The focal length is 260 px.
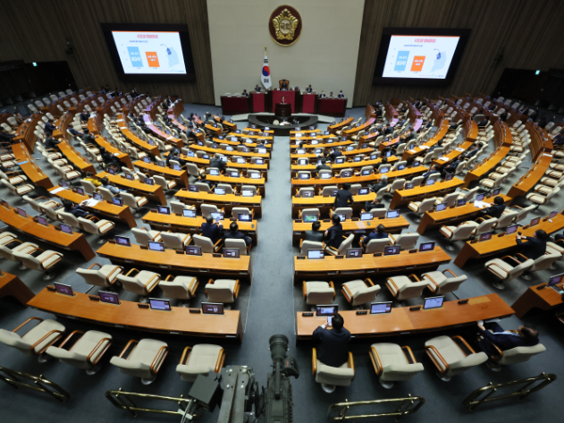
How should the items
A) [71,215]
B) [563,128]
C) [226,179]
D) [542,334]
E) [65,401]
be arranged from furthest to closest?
[563,128] → [226,179] → [71,215] → [542,334] → [65,401]

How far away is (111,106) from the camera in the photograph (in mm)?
15744

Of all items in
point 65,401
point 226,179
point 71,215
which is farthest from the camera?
point 226,179

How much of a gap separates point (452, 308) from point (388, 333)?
4.16ft

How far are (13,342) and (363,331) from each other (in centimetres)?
496

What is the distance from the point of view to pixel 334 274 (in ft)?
17.1

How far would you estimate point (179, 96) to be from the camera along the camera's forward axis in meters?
20.2

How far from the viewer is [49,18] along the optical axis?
56.7 ft

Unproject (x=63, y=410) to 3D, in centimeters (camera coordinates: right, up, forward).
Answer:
(-307, -278, 367)

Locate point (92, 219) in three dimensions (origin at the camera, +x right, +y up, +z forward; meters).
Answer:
(-4.88, -0.21, 6.74)

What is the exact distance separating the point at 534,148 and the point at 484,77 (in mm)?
10359

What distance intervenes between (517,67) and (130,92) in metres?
26.6

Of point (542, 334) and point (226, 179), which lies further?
point (226, 179)

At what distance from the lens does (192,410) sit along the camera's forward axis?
2144mm

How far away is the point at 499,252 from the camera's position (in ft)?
19.3

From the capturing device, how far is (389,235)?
618 centimetres

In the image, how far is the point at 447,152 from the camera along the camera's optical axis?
37.4 ft

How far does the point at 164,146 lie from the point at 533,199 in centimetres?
1379

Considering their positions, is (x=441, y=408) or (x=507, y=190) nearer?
(x=441, y=408)

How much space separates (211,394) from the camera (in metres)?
2.15

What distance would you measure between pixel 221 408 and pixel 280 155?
36.4ft

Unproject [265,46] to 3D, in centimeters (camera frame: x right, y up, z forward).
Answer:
(-111, 1116, 1789)

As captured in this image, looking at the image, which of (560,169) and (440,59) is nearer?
(560,169)
